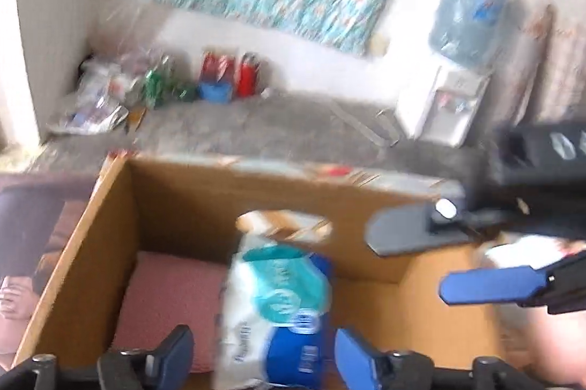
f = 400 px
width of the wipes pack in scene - 3.2 inches
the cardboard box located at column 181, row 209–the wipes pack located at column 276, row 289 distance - 4.5 inches
